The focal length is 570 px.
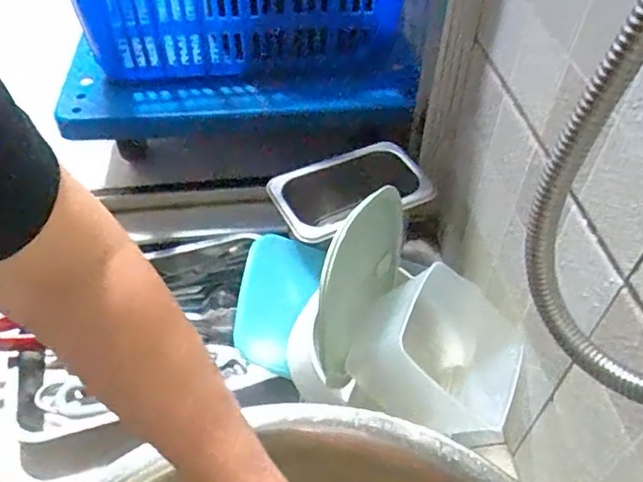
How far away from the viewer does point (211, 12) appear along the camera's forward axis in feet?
2.213

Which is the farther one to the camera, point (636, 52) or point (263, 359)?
point (263, 359)

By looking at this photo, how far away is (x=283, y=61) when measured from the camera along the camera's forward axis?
72.3cm

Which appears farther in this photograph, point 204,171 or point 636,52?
point 204,171

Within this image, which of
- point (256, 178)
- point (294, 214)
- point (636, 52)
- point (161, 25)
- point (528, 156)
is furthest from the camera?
point (256, 178)

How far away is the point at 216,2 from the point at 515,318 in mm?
488

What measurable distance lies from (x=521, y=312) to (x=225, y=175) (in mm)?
443

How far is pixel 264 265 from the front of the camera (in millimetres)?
599

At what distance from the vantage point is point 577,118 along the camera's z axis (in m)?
0.240

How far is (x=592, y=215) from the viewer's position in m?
0.399

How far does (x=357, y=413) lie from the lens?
45.5 cm

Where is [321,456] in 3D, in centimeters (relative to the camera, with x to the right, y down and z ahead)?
(-0.1, 17.8, 47.0)

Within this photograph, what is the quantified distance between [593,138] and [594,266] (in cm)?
19.0

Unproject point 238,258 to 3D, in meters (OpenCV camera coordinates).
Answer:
(-0.104, 0.022, 0.711)

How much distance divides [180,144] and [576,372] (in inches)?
21.70

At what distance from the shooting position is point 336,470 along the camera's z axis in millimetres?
477

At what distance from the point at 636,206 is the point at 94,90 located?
63.7 centimetres

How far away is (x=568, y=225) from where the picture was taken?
42.7 centimetres

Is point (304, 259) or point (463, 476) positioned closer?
point (463, 476)

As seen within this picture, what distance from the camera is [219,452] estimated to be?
13.34 inches

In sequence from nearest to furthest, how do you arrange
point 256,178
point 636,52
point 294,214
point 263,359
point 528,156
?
point 636,52, point 528,156, point 263,359, point 294,214, point 256,178

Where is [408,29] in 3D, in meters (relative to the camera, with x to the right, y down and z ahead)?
(0.122, -0.296, 0.795)

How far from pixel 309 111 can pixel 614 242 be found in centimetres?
43.1
